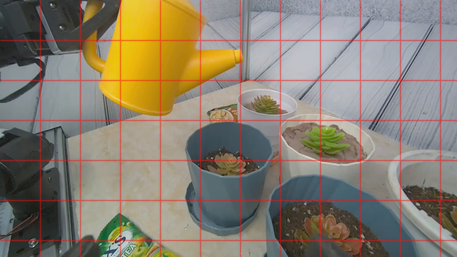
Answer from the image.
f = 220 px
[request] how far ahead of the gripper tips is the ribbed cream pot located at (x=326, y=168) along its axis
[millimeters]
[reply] 175 millimetres.
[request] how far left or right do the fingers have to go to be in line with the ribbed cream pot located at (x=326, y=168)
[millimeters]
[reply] 164 millimetres right.
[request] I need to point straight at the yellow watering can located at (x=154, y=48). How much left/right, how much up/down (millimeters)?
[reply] 54 millimetres left / 44 millimetres up.
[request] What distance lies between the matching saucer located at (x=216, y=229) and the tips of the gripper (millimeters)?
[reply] 280 millimetres.
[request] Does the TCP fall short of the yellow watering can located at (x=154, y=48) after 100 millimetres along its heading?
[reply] Yep.
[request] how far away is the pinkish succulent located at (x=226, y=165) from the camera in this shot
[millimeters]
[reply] 361 millimetres.
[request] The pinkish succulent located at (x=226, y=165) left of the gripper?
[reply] Nope.
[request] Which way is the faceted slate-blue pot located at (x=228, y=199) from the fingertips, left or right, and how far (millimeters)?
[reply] 31 millimetres right.
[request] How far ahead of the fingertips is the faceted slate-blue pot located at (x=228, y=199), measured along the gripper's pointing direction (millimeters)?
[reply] 166 millimetres.
